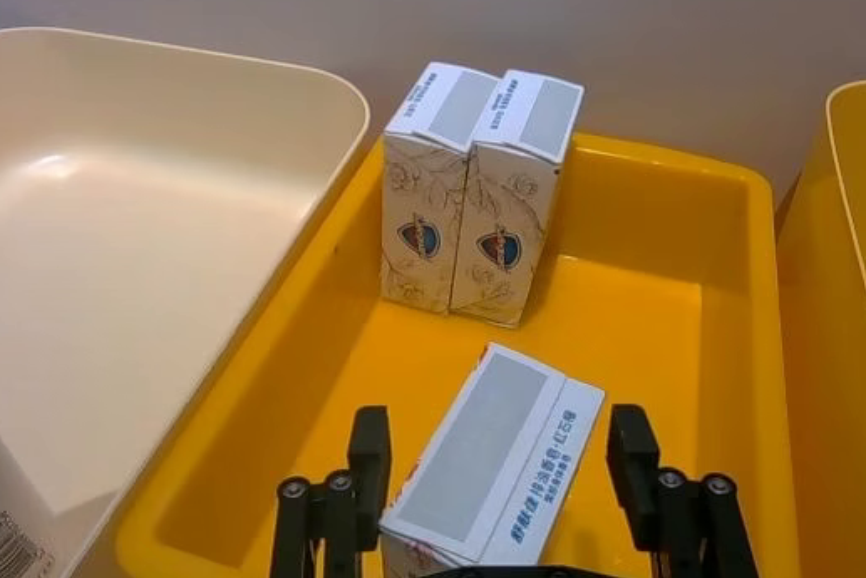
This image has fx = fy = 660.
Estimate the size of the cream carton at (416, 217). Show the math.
Actual size ≈ 11.0 cm
Opposite edges: (398, 300), (449, 66)
Apparent size = √((449 − 398)² + (300 − 66)²) = 239 px
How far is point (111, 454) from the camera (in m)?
0.27
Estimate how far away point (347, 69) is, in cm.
33.5
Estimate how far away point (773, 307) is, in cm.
24.2
